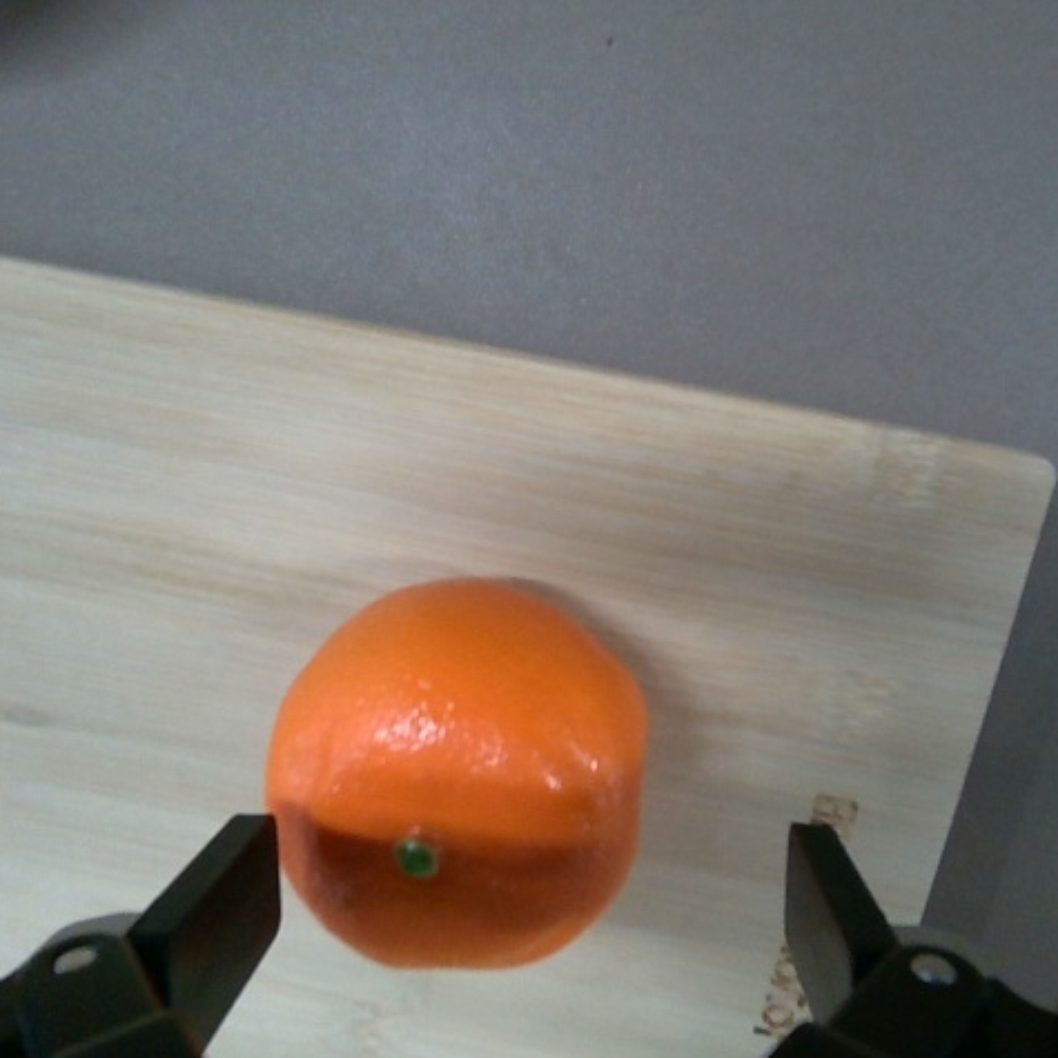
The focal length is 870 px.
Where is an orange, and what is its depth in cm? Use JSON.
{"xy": [459, 740], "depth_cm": 14.9}
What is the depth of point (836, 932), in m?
0.119
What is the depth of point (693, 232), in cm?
19.0
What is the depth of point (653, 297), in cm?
19.3
